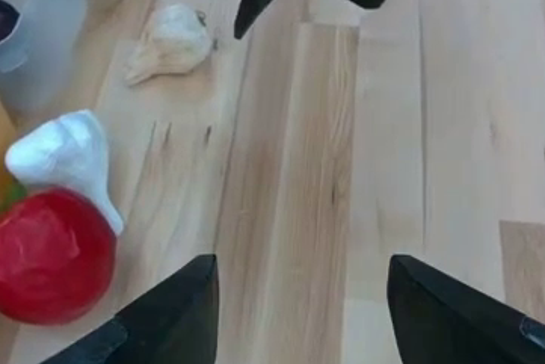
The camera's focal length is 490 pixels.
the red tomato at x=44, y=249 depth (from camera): 0.224 meters
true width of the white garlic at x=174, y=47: 0.052 meters
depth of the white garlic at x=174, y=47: 0.318 meters
